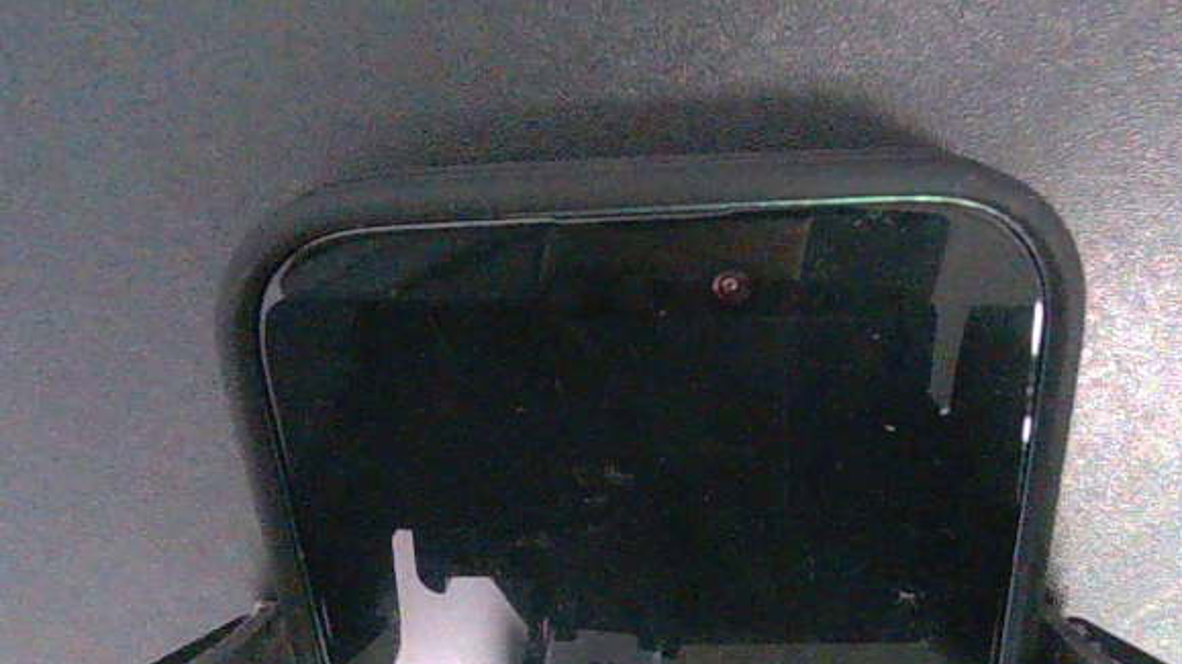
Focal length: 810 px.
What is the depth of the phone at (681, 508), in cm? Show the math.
Real size ≈ 7.7 cm
Opposite edges: (267, 511), (1051, 507)
Apparent size = √((1051 − 267)² + (511 − 507)²) = 784 px
Distance from the camera = focal length × real size ÷ apparent size = 810 × 7.7 ÷ 784 = 8.0 cm
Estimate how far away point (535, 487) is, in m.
0.077
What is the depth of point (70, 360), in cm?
8.2
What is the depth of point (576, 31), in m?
0.071
